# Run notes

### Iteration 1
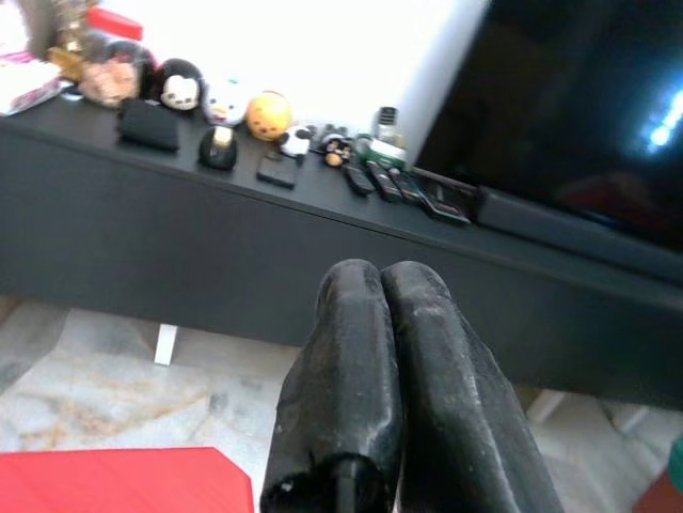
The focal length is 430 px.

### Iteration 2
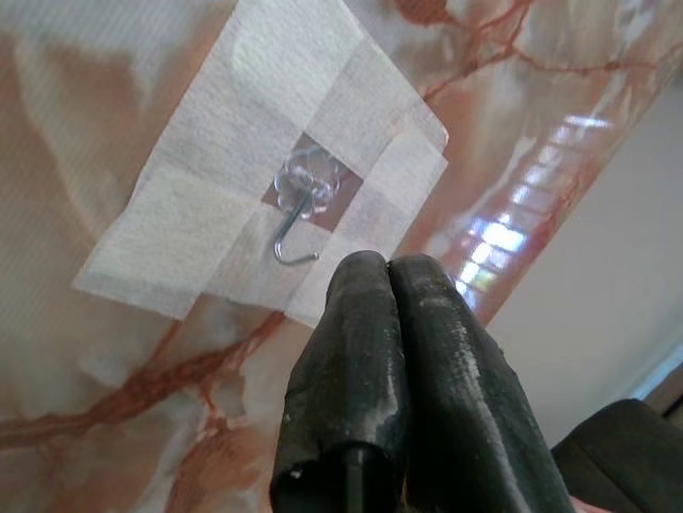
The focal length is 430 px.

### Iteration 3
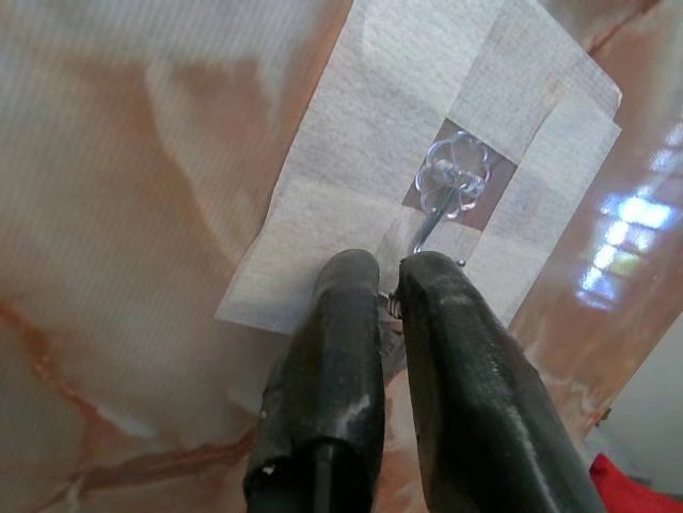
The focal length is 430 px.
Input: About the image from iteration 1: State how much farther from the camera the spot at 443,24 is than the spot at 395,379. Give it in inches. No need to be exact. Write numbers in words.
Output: Thirty-seven inches
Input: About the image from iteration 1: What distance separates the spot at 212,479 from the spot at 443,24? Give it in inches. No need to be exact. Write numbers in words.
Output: Forty inches
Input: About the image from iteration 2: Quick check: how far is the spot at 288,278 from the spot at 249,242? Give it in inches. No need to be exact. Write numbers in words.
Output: One inch
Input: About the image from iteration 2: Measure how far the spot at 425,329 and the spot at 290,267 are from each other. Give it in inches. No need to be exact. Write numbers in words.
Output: Three inches
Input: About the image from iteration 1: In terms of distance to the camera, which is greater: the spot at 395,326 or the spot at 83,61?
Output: The spot at 83,61
